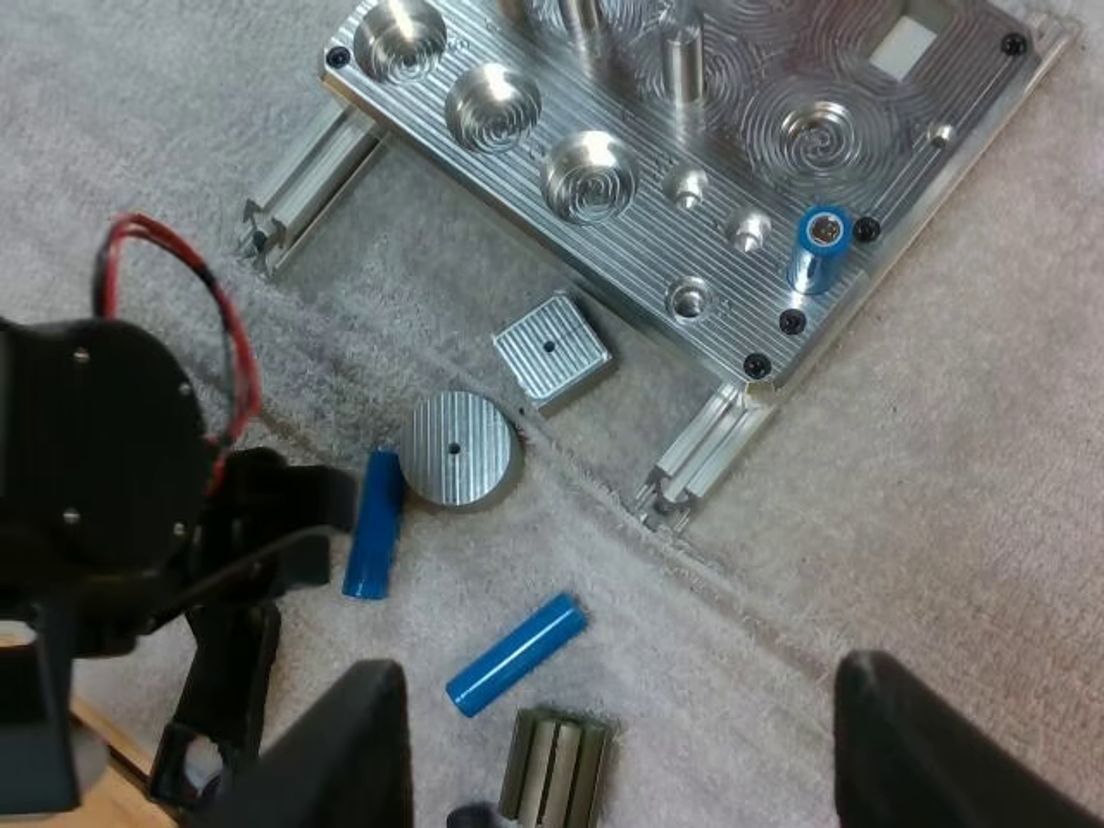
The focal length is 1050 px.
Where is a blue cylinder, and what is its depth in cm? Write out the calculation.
Position in the image: (558, 621)
Endpoints: (456, 703), (578, 605)
Size in the image = sqrt((578 - 456)^2 + (703 - 605)^2) = 156 px
Actual size ≈ 6.5 cm
Distance = focal length * actual size / size in the image = 1050 * 6.5 / 156 = 43.8 cm
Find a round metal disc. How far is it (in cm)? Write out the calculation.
Position in the image: (457, 452)
Endpoints: (401, 451), (520, 451)
Size in the image = 520 - 401 = 119 px
Actual size ≈ 5.1 cm
Distance = focal length * actual size / size in the image = 1050 * 5.1 / 119 = 45.0 cm
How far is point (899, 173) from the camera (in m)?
0.411
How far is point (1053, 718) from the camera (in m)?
0.422
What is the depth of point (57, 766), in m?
0.291
